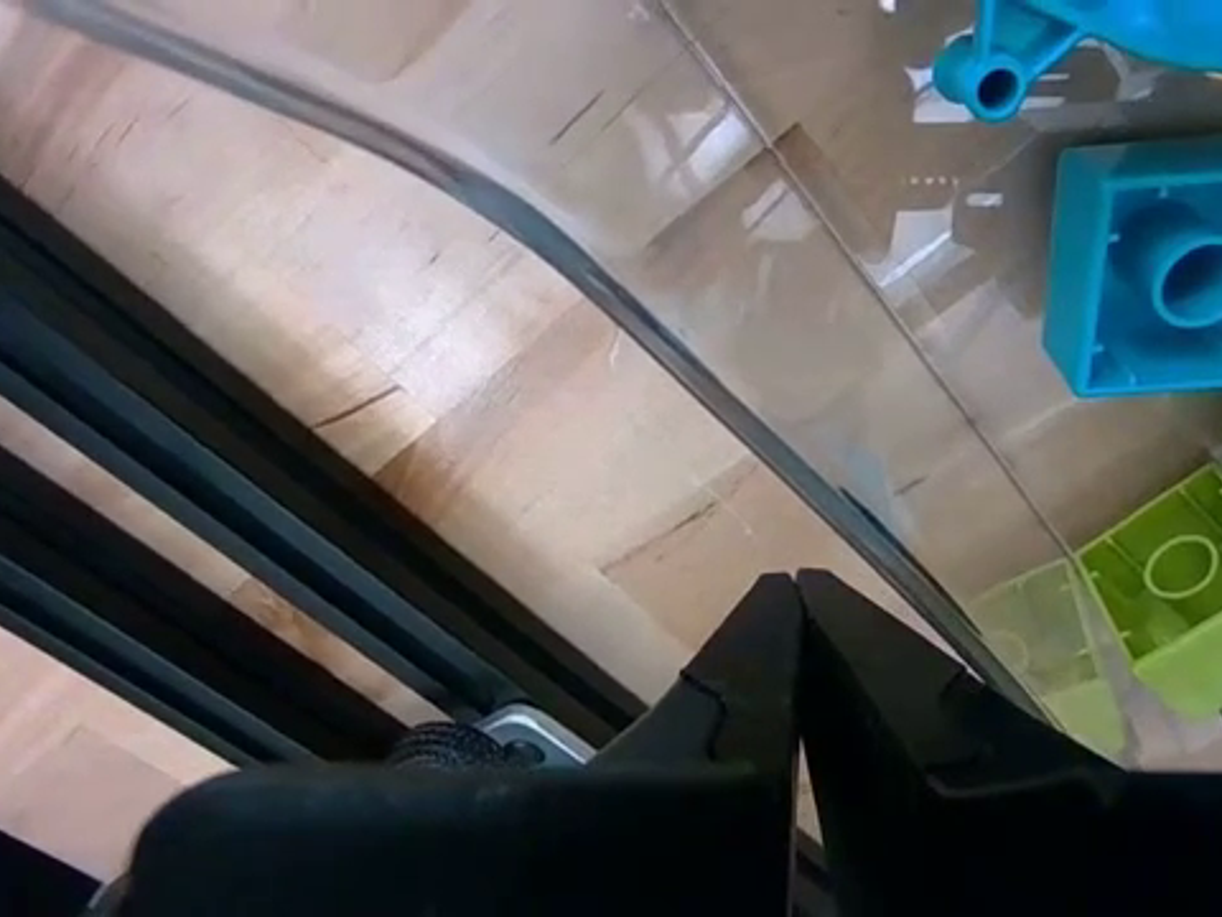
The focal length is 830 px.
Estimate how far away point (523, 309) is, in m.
0.143
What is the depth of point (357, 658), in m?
0.192
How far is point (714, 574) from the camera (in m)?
0.173
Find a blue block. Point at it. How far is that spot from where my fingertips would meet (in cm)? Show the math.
Where the fingertips would meet: at (802, 610), depth ≈ 11.0 cm
Blue block: at (1197, 220), depth ≈ 12.0 cm
Ahead = object depth - fingertip depth = 12.0 - 11.0 = 1.0 cm
Right of the fingertips ≈ 5.9 cm
Down from the fingertips ≈ -5.5 cm
Total distance = sqrt(ahead^2 + right^2 + down^2) = sqrt(1.0^2 + 5.9^2 + (-5.5)^2) = 8.1 cm
